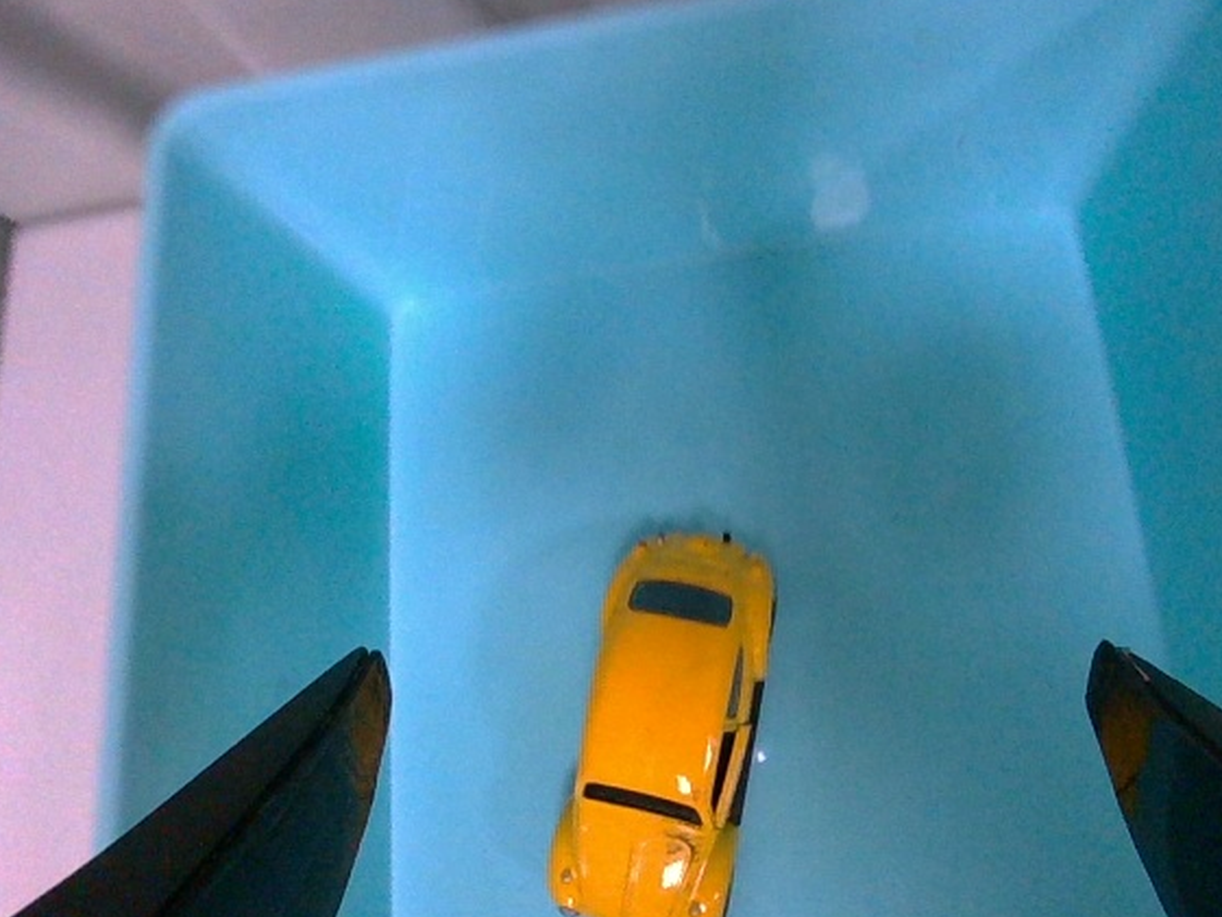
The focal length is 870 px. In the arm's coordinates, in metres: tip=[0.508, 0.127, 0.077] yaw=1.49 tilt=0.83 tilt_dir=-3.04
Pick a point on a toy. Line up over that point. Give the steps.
Toy: at (667, 763)
Where the gripper would land: (770, 696)
Gap right in the picture ≈ -0.022 m
Gap up in the picture ≈ -0.016 m
Picture right, in the arm's axes = (cos(yaw), sin(yaw)) = (cos(1.49), sin(1.49)) = (0.081, 0.997)
Picture up, in the arm's axes = (-sin(yaw), cos(yaw)) = (-0.997, 0.081)
Move = gap right × picture right + gap up × picture up = -0.022 × (0.081, 0.997) + (-0.016) × (-0.997, 0.081) = (0.014, -0.023) m
New position = tip + move = (0.508, 0.127) + (0.014, -0.023) = (0.522, 0.104) m
Distance to move = √(0.014² + (-0.023)²) = 0.027 m
Lined up already (within 0.02 m)? 0.027 ≥ 0.02, so no
